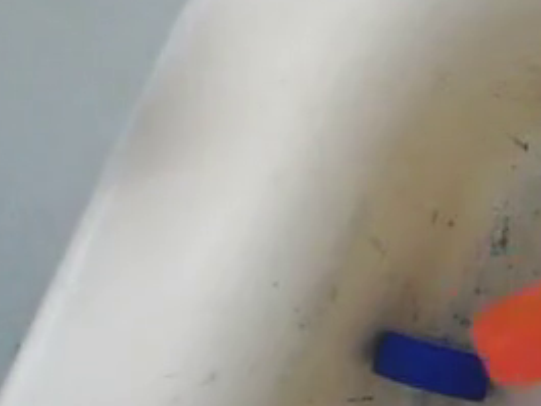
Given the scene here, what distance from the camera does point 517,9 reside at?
0.23m

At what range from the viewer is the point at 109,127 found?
0.40 meters

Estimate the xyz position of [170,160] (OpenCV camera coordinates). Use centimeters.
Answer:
(-2.0, -0.9, 21.2)

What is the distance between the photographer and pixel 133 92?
39.8 centimetres

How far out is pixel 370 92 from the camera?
23.9 cm

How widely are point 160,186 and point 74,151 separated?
0.667 ft

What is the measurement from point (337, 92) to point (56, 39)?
0.736ft

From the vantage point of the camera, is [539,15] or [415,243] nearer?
[539,15]

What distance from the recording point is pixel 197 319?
0.768 ft

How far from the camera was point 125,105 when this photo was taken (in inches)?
15.70

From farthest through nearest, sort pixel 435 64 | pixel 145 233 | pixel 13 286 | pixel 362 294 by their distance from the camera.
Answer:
pixel 13 286 > pixel 362 294 > pixel 435 64 > pixel 145 233

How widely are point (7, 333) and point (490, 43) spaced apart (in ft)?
0.80

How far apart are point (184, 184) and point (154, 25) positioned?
19.6cm

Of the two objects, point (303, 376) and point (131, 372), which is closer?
point (131, 372)

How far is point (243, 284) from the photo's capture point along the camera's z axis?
241mm

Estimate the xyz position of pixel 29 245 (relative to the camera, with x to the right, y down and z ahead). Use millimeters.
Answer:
(-94, 17, 410)

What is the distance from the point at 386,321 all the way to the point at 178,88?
0.12 m

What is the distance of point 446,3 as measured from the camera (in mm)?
222

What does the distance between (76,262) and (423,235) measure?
0.12 m

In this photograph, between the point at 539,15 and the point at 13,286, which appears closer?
the point at 539,15

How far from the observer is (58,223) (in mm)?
405

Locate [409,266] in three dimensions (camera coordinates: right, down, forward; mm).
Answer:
(41, 19, 297)

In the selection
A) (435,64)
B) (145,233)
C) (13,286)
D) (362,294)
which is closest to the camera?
(145,233)
